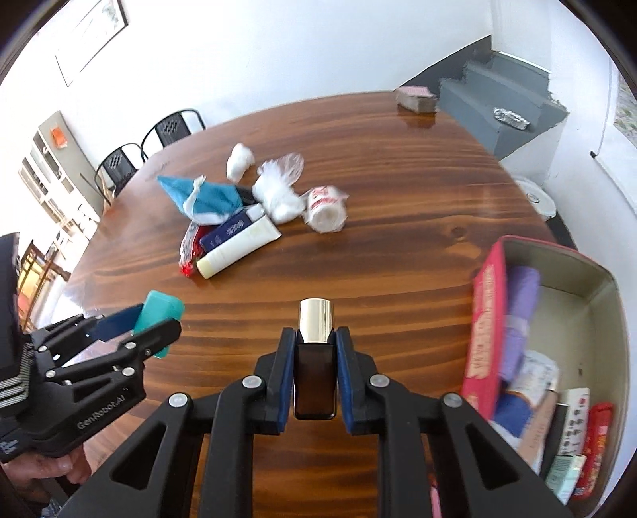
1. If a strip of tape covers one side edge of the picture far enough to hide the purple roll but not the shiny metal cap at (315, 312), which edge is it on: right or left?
right
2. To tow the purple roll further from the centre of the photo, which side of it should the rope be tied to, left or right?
right
